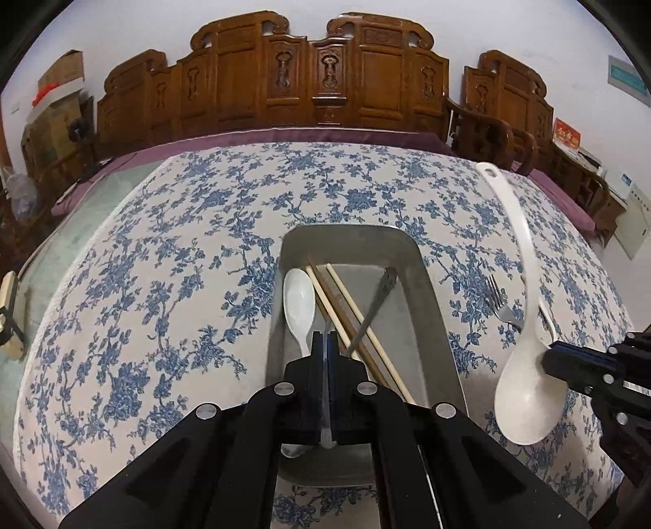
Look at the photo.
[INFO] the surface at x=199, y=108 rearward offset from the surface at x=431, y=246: 65.7 cm.
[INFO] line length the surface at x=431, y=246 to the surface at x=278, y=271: 20.1 cm.
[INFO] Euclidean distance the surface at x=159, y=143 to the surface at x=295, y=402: 155.1 cm.
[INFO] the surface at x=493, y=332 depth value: 21.5 cm.
